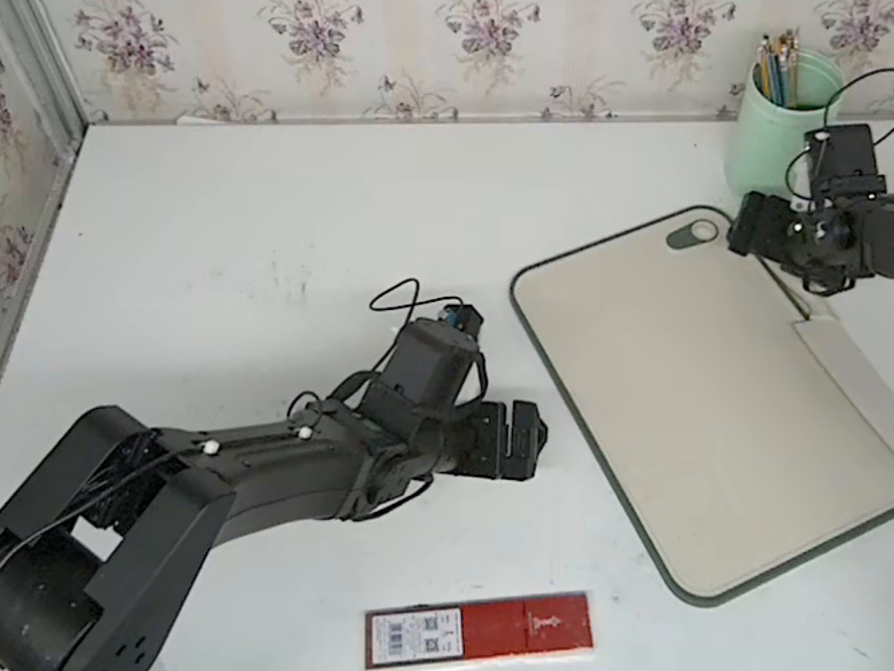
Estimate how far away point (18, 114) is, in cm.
114.8
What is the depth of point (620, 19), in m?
1.167
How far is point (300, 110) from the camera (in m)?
1.251
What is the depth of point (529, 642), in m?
0.821
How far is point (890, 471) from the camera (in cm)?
92.6
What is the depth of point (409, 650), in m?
0.817
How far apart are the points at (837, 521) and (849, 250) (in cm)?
26.7
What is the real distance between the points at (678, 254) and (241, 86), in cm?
58.4
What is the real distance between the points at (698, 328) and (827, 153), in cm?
23.8
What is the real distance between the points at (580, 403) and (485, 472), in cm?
16.5
